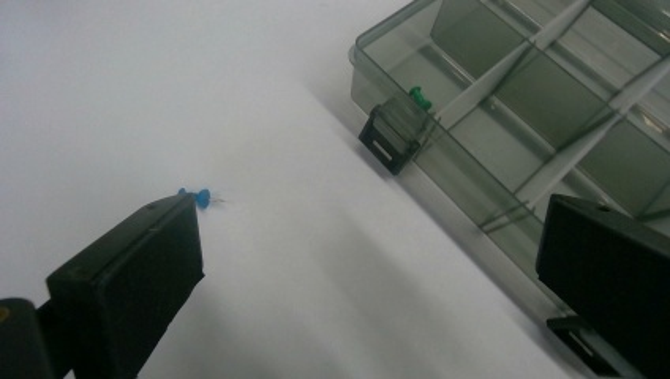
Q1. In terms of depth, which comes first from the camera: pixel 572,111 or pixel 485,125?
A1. Pixel 572,111

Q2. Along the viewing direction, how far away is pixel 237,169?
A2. 6.7 in

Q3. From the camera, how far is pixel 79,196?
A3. 6.3 in

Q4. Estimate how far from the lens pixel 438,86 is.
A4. 7.5 in

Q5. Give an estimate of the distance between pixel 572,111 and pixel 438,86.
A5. 2.6 in

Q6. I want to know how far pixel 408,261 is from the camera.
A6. 6.2 in

